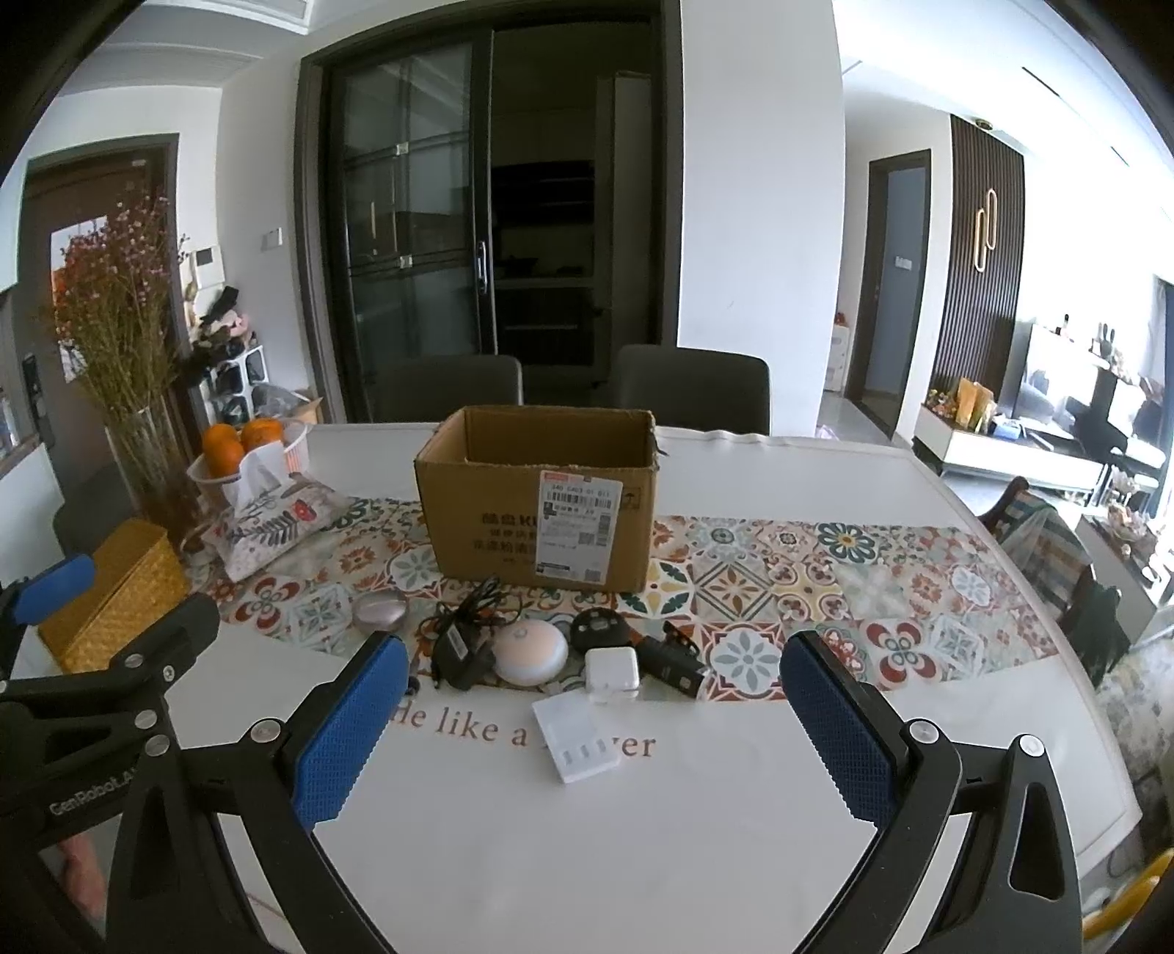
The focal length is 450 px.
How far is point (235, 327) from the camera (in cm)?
149.6
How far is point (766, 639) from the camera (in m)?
0.423
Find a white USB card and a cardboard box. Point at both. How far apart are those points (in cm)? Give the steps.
White USB card: pixel (577, 743), depth ≈ 31.7 cm
Cardboard box: pixel (483, 448), depth ≈ 56.0 cm
Difference across the image ≈ 28.6 cm
Depth difference = 56.0 − 31.7 = 24.3 cm
Distance = √(difference across the image² + depth difference²) = √(28.6² + 24.3²) = 37.5 cm
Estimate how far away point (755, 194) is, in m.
1.226
